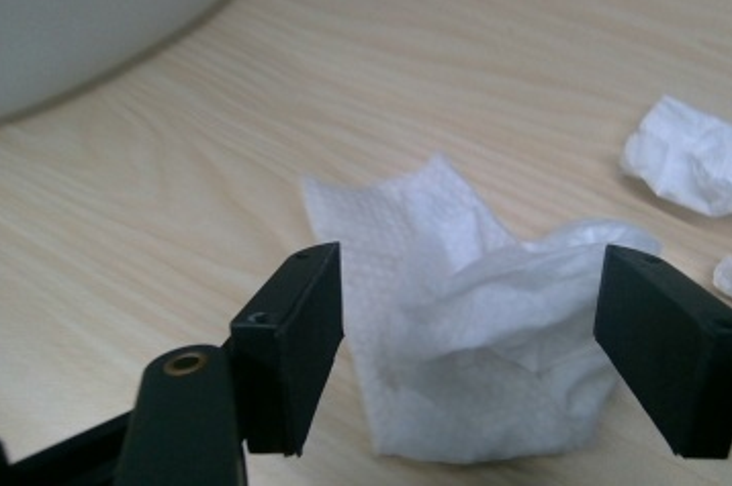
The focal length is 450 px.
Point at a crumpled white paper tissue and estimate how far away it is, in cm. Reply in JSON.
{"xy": [475, 323], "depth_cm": 11.0}
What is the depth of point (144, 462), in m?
0.046
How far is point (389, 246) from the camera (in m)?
0.151
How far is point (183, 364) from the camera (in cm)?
6.4
